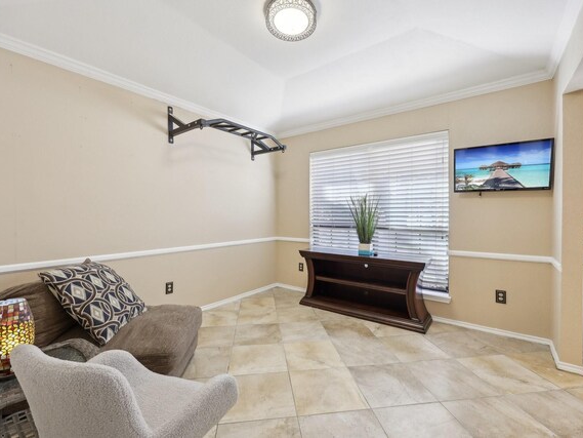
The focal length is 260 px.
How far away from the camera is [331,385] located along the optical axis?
1824 millimetres

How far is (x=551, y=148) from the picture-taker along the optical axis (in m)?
2.26

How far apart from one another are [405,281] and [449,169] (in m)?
1.31

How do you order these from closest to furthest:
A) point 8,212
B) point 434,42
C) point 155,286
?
point 8,212, point 434,42, point 155,286

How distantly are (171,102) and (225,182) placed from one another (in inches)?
41.8

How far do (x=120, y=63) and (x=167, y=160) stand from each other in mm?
903

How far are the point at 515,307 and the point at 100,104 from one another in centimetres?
422

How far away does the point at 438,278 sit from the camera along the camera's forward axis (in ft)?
9.56

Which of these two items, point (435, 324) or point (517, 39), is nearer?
point (517, 39)

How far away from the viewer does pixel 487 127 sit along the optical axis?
2593 millimetres

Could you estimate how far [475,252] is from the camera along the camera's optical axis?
2665 millimetres

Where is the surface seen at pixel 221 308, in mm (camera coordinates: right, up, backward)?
(-866, -1108, -3262)

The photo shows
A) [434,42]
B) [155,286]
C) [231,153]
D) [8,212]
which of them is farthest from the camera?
[231,153]

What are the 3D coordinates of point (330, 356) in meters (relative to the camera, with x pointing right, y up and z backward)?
(0.32, -1.14, -2.19)

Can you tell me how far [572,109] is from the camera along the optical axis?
1930mm

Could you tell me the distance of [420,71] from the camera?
257cm

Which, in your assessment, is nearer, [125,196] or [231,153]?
[125,196]

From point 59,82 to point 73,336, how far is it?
192cm

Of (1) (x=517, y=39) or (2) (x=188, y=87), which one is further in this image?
(2) (x=188, y=87)

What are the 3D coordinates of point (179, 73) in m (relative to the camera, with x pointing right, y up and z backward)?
(-1.08, 1.41, -2.55)

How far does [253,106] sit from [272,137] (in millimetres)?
486

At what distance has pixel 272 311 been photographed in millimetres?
3177

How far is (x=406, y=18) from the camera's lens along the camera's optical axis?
207 centimetres
